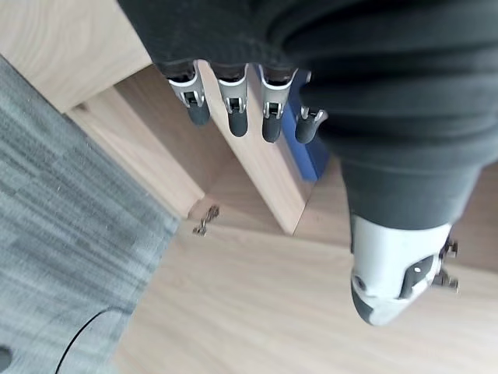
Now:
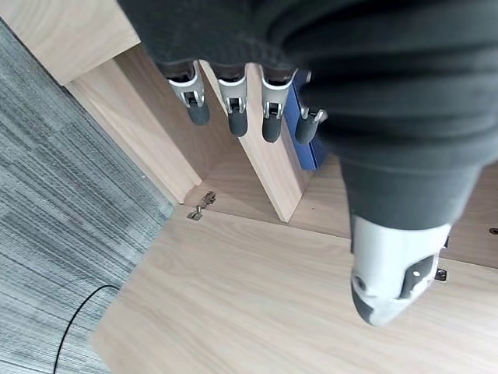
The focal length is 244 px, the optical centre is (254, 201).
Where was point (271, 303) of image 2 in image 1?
[279, 318]
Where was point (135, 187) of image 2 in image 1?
[139, 205]
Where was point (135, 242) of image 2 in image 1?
[141, 260]
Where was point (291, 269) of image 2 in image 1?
[298, 283]
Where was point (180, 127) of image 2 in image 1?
[181, 143]
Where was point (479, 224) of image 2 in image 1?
[486, 229]
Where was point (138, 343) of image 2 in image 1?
[149, 362]
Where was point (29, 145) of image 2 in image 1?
[34, 172]
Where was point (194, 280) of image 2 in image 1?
[201, 296]
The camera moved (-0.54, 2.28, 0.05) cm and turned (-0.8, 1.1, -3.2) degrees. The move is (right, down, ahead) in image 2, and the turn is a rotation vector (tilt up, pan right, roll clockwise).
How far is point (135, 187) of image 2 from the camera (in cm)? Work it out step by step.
Match in image 1: (139, 205)
Lens distortion: small
With the camera's turn undone = (139, 205) rotated by (0.8, -1.1, 3.2) degrees = (133, 195)
Shift in y = 195 - 187 = 8 px, too small to triangulate
Depth: about 73.9 cm
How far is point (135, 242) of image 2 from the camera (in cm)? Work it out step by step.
Match in image 1: (141, 260)
Lens distortion: small
With the camera's turn undone = (141, 260) rotated by (0.8, -1.1, 3.2) degrees = (133, 250)
Shift in y = 250 - 242 = 8 px, too small to triangulate
Depth: about 75.5 cm
